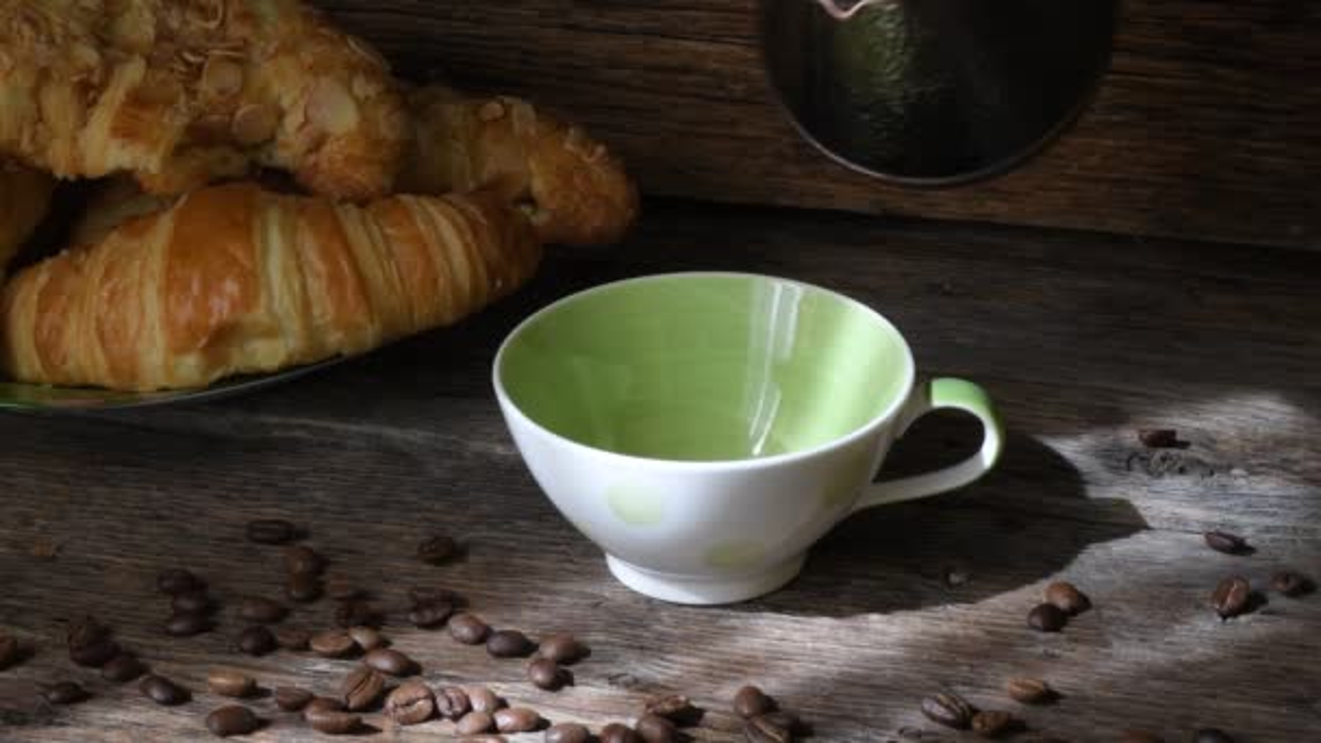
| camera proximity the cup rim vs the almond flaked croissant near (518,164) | The cup rim. |
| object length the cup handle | 42 millimeters. |
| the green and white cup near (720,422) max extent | 124 millimeters. |
